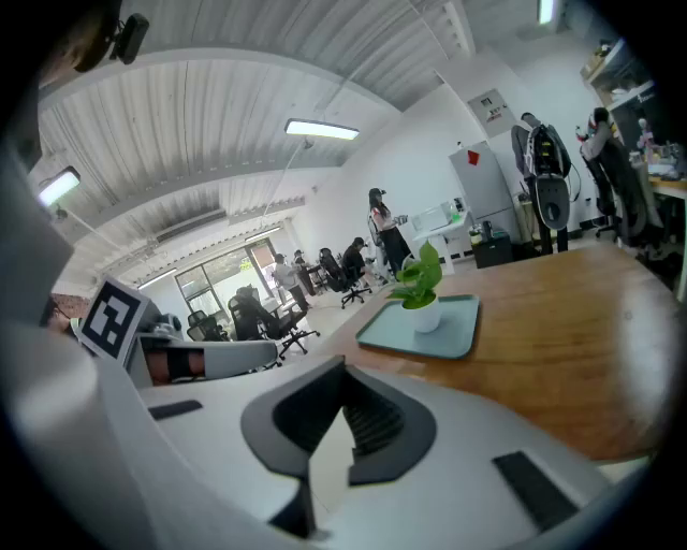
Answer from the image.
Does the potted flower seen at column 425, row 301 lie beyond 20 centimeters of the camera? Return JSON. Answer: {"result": true}
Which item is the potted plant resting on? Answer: A tray.
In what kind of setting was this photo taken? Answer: The photo was taken in an indoor workspace with office chairs, several people and a corrugated ceiling.
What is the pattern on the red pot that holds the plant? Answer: The pot is white, not red.
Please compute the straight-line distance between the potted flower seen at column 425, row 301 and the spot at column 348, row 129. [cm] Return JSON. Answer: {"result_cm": 258}
